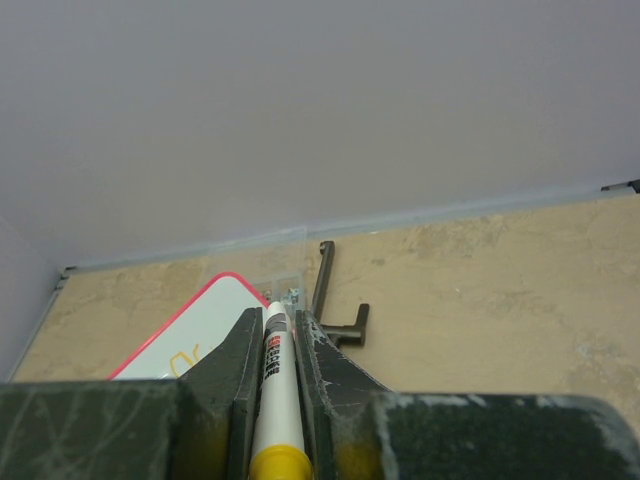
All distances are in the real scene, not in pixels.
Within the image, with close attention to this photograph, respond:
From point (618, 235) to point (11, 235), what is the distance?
1126 mm

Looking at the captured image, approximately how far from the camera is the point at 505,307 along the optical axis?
62.8 cm

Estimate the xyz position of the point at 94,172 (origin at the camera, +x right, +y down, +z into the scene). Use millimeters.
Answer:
(-415, -124, 767)

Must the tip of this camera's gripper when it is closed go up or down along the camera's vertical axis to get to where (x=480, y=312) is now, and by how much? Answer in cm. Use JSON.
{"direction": "down", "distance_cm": 7.5}

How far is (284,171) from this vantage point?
0.74 metres

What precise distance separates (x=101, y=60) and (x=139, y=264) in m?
0.44

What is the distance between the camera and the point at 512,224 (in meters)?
0.72

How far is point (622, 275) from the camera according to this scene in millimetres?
615

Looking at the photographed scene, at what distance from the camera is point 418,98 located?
2.084 feet

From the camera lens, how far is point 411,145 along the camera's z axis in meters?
0.69

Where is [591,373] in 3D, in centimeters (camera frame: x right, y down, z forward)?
(32.5, 16.1, 54.1)

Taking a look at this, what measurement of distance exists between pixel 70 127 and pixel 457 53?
612 millimetres

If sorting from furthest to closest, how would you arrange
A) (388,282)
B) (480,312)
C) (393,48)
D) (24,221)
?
1. (24,221)
2. (388,282)
3. (480,312)
4. (393,48)

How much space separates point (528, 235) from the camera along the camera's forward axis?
2.295 ft

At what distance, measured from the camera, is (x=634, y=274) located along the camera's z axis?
61.2 cm

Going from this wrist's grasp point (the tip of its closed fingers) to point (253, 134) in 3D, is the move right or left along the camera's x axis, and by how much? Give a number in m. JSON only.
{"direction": "left", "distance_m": 0.094}

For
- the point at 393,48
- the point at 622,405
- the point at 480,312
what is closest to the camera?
the point at 622,405

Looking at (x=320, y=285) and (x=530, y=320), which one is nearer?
(x=530, y=320)

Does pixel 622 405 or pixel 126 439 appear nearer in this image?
pixel 126 439

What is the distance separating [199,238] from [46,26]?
446 mm

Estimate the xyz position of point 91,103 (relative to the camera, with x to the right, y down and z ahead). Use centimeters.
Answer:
(-36.4, -21.7, 66.4)

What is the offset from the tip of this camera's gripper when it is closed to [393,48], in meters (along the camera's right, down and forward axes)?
(0.109, -0.281, 0.436)

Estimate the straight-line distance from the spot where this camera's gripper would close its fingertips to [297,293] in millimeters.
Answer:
580

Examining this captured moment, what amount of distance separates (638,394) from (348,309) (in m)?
0.37

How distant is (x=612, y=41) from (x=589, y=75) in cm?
4.5

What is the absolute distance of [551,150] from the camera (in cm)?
68.7

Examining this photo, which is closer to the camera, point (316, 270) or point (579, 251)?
point (579, 251)
